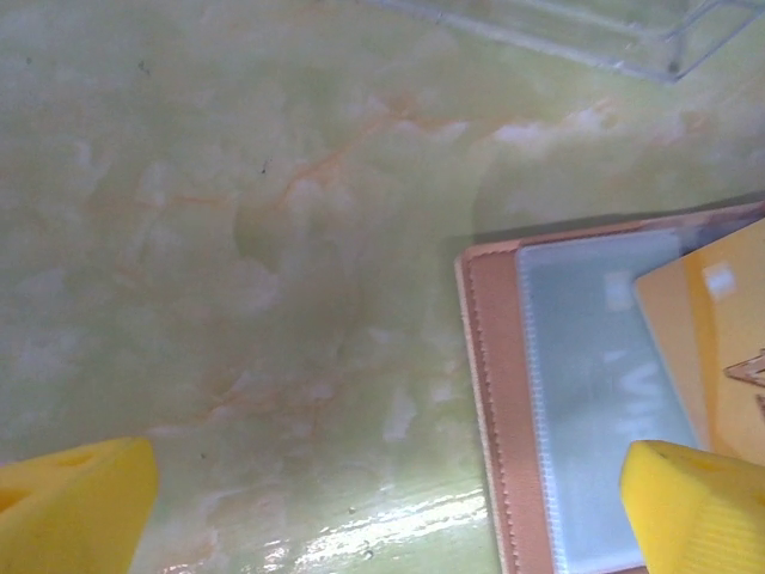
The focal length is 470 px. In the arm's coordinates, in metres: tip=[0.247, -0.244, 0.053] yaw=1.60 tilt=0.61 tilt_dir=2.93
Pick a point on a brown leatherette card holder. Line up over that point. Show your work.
Brown leatherette card holder: pixel (487, 278)
Where the gripper would land: (366, 401)
Gap right in the image ≈ 0.035 m
Gap up in the image ≈ 0.036 m
Image right, in the arm's axes = (cos(yaw), sin(yaw)) = (cos(1.60), sin(1.60)) = (-0.029, 1.000)
Image up, in the arm's axes = (-sin(yaw), cos(yaw)) = (-1.000, -0.029)
Move = gap right * image right + gap up * image up = 0.035 * (-0.029, 1.000) + 0.036 * (-1.000, -0.029) = (-0.037, 0.034) m
Target = tip + move = (0.247, -0.244) + (-0.037, 0.034) = (0.210, -0.210) m
Length of the move = sqrt((-0.037)^2 + 0.034^2) = 0.050 m
Lined up before the move (within 0.02 m)? 0.050 >= 0.02, so no
